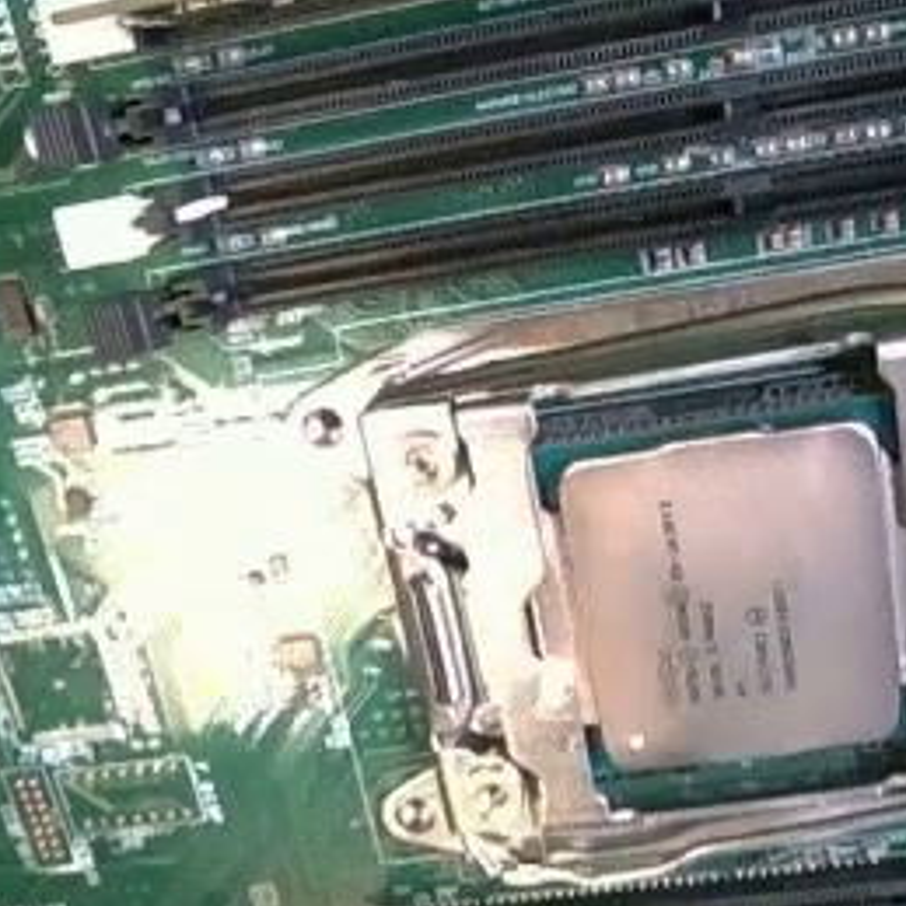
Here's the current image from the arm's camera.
Q1. Width of the shiny silver square chip seen at x=732, y=557 please. Report lengths in centimetres. Just the number.
A1. 3.9

Q2. Range to the motherboard seen at x=561, y=330? Report lengths in centimetres. Just the number.
A2. 16.4

